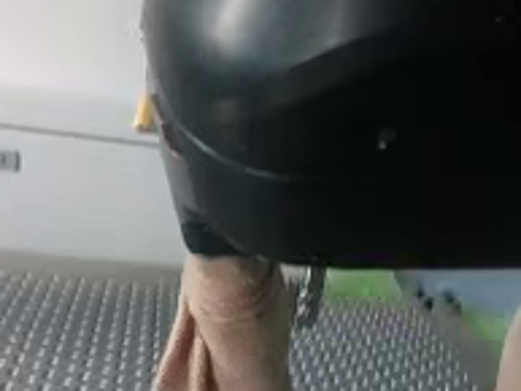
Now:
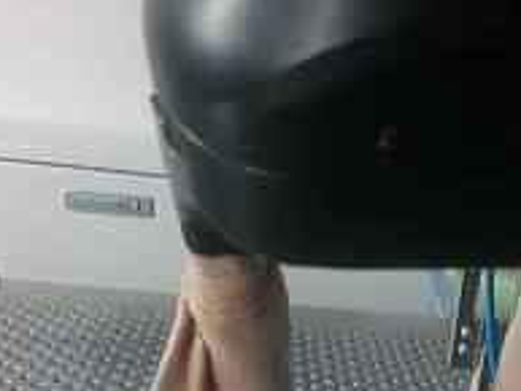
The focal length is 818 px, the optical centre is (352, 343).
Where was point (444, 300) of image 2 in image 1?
hidden
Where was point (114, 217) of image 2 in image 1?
out of view
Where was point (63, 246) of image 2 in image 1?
out of view
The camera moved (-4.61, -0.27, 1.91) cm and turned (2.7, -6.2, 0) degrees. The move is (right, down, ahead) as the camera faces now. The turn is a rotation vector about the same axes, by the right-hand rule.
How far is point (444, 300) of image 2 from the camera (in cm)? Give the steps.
Same point in image 1: hidden, so can't triangulate
Depth ≈ 78.4 cm
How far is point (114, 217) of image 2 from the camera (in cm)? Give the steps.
Same point in image 1: out of view, so can't triangulate
Depth ≈ 109.2 cm
